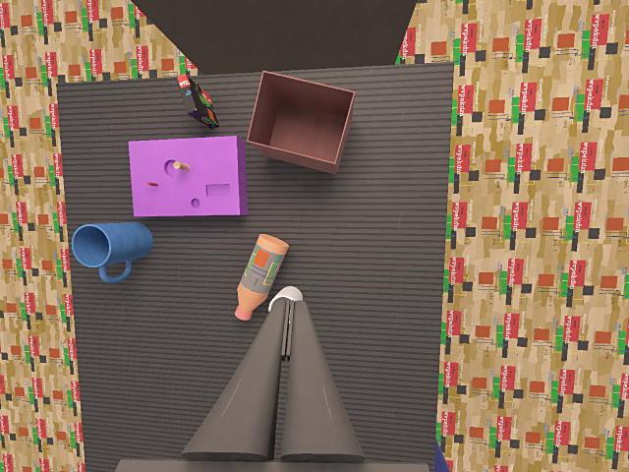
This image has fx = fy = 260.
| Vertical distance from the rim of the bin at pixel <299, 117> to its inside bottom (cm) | 9.7cm |
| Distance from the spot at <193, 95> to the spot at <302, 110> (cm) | 17.8cm |
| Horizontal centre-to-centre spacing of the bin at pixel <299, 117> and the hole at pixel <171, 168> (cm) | 24.6cm |
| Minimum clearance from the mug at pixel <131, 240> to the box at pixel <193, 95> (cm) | 23.2cm |
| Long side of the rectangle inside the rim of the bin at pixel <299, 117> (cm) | 13.2cm |
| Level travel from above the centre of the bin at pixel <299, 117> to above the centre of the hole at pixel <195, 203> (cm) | 23.0cm |
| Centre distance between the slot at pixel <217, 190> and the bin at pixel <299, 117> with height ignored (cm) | 18.2cm |
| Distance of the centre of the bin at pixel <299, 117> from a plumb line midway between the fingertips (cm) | 18.5cm |
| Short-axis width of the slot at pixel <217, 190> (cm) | 2.0cm |
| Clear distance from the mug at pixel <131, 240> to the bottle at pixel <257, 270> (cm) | 20.1cm |
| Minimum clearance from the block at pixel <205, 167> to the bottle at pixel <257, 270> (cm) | 4.8cm |
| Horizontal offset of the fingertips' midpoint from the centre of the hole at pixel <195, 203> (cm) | 24.2cm |
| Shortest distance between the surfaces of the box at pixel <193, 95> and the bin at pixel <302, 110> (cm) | 10.0cm |
